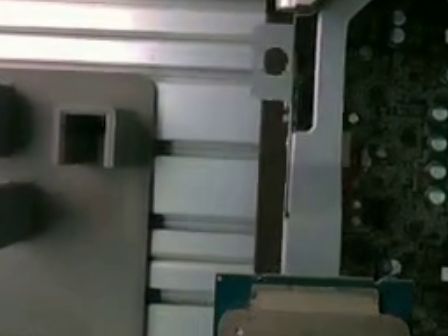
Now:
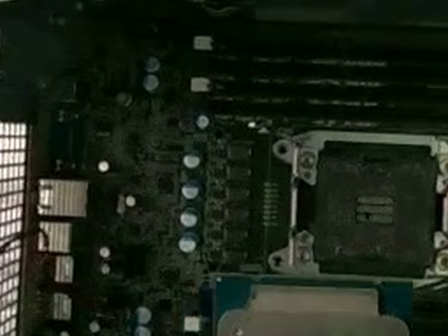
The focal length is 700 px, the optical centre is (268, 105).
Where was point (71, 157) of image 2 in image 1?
hidden
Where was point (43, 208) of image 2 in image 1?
hidden
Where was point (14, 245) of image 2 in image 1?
hidden
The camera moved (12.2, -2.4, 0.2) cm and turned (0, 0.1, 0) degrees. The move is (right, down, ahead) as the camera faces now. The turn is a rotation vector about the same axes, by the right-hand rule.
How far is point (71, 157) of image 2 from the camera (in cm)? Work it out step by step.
In image 1: hidden, so can't triangulate
Depth ≈ 34.8 cm
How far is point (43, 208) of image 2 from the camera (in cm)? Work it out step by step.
In image 1: hidden, so can't triangulate
Depth ≈ 32.3 cm
